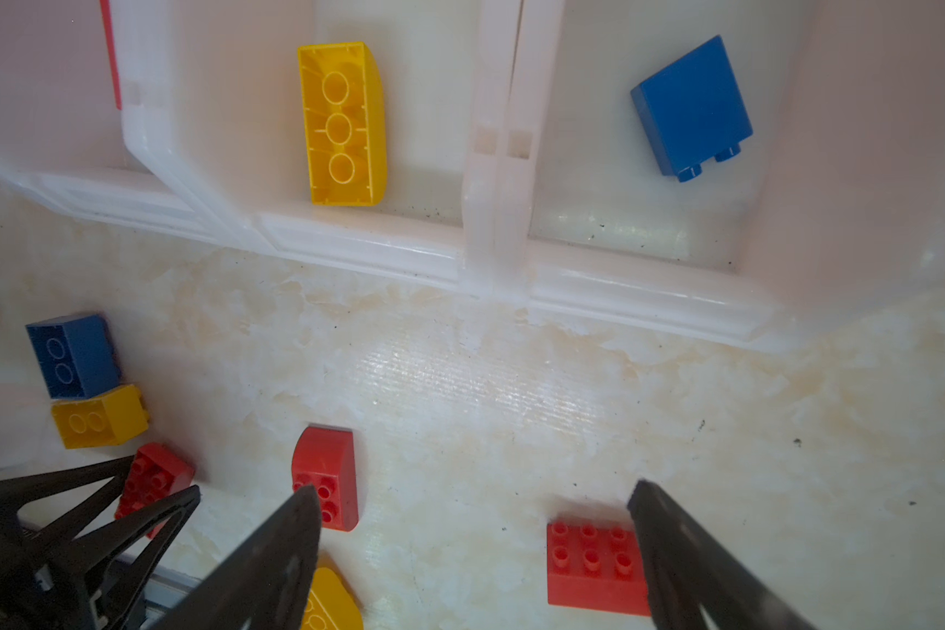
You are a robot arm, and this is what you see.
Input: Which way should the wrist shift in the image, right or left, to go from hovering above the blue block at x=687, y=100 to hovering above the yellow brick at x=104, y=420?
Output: left
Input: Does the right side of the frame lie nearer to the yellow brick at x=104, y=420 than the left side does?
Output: no
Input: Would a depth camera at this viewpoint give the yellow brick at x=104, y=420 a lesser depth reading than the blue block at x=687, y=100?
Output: no
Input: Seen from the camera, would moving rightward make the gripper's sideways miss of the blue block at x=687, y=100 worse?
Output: no
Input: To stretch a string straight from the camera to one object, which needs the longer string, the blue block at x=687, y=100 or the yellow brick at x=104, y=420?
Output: the yellow brick
